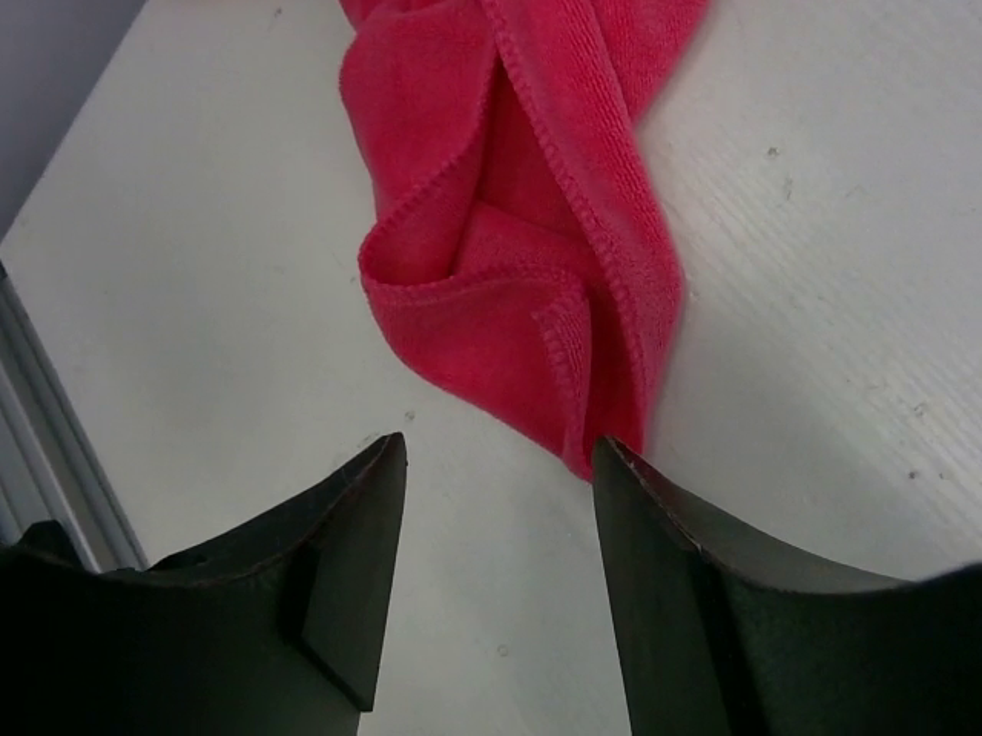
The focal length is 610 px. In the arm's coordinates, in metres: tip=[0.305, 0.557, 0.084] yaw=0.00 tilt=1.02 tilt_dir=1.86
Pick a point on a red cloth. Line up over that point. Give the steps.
Red cloth: at (523, 275)
Where the gripper would land: (560, 445)
Offset right in the image ≈ -0.007 m
Offset up in the image ≈ 0.052 m
Image right, in the arm's axes = (cos(yaw), sin(yaw)) = (cos(0.00), sin(0.00)) = (1.000, 0.000)
Image up, in the arm's axes = (-sin(yaw), cos(yaw)) = (0.000, 1.000)
Move = offset right · image right + offset up · image up = -0.007 · (1.000, 0.000) + 0.052 · (0.000, 1.000) = (-0.007, 0.052) m
Target = tip + move = (0.305, 0.557) + (-0.007, 0.052) = (0.298, 0.609) m
Distance to move = √((-0.007)² + 0.052²) = 0.052 m
Already lined up (within 0.02 m)? 0.052 ≥ 0.02, so no
